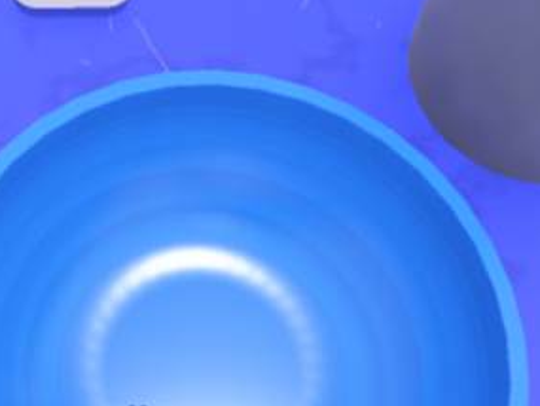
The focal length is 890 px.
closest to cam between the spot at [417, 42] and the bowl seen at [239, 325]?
the bowl seen at [239, 325]
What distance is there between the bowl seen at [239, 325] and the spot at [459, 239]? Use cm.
4.5 cm
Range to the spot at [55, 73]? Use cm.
19.7 cm
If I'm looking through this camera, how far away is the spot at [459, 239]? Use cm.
16.5 cm
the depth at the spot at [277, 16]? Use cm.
21.5 cm
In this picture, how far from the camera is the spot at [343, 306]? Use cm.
18.1 cm
